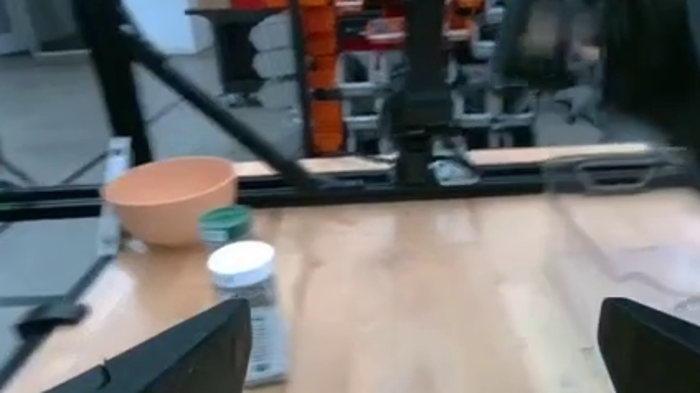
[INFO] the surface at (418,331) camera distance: 0.5 m
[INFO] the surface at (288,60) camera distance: 2.7 m
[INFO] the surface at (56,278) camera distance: 2.4 m
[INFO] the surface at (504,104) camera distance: 2.3 m
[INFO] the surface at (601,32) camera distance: 0.2 m
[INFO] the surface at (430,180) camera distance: 0.7 m
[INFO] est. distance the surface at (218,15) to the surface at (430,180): 3.2 m
